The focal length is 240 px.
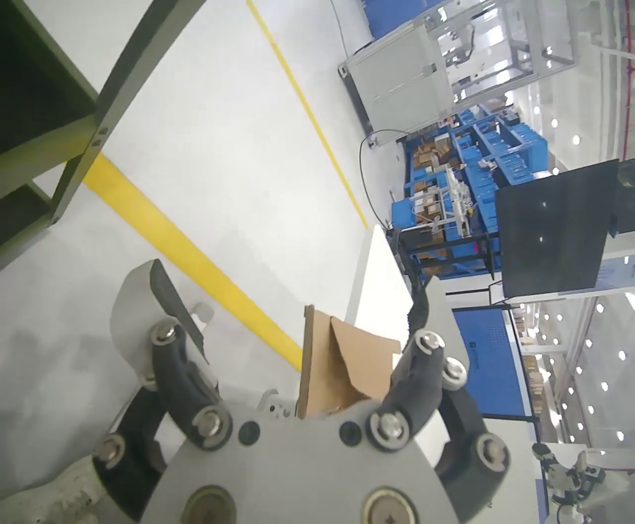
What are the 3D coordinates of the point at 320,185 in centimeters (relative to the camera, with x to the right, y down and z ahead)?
(11.5, -55.3, 162.4)

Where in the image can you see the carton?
(338,367)

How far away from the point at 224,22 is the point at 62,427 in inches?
65.09

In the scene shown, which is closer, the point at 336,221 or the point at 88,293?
the point at 88,293

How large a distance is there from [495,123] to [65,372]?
627.9 cm

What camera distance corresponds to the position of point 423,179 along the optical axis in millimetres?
4211

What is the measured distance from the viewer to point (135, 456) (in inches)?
2.49

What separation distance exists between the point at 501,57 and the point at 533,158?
4.664 ft

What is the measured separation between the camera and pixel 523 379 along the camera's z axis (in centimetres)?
273.1

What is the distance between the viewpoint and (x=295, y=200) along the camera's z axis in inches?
53.22

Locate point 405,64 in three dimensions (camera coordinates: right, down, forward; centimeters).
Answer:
(101.5, -201.0, 225.3)

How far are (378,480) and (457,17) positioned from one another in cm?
329.8

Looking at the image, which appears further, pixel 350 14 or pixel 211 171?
pixel 350 14

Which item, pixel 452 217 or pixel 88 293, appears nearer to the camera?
pixel 88 293

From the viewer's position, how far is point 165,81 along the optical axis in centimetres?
80.3

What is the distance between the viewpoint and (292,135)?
56.74 inches

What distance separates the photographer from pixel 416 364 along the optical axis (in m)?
0.076

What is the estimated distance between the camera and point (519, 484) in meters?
2.119
